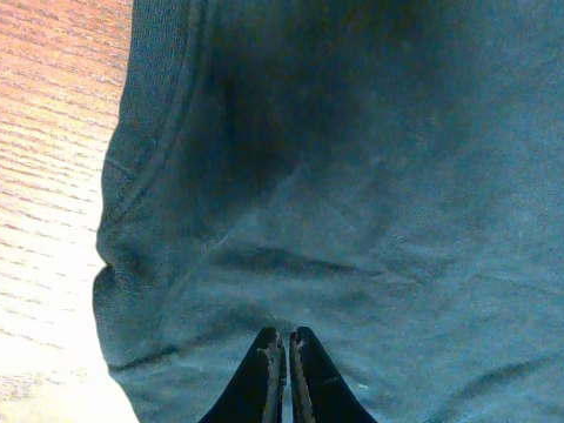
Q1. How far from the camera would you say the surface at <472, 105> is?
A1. The depth is 136 millimeters.

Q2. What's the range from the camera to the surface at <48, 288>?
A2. Approximately 146 millimeters.

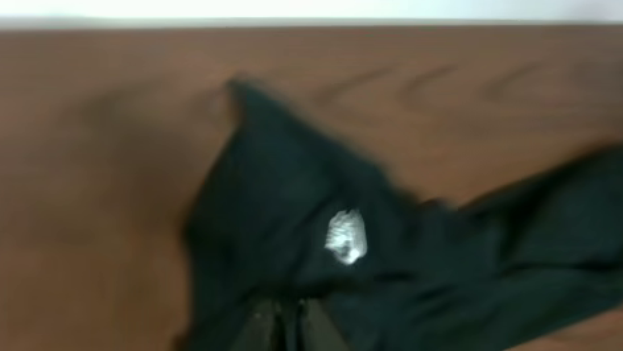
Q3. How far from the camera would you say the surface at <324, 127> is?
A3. The depth is 390 millimeters.

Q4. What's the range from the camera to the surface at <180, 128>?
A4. Approximately 353 millimeters.

